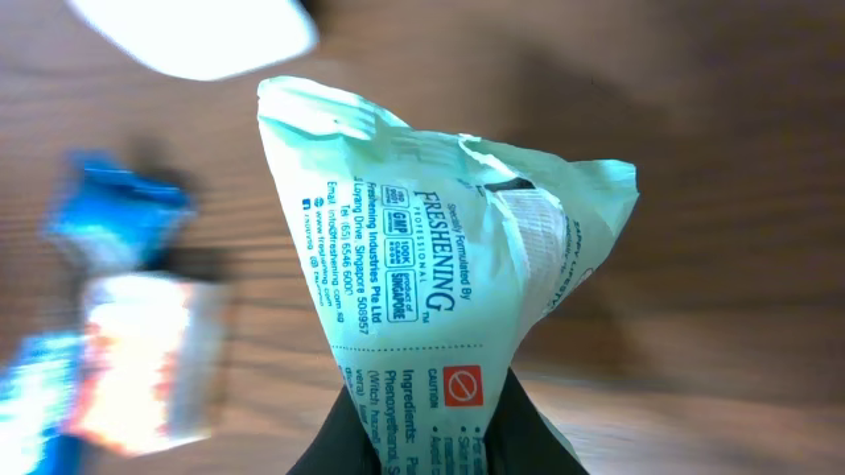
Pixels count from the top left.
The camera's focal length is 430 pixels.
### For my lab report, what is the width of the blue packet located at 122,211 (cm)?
Probably around 5.1 cm.

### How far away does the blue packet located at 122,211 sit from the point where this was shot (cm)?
20.8 cm, roughly.

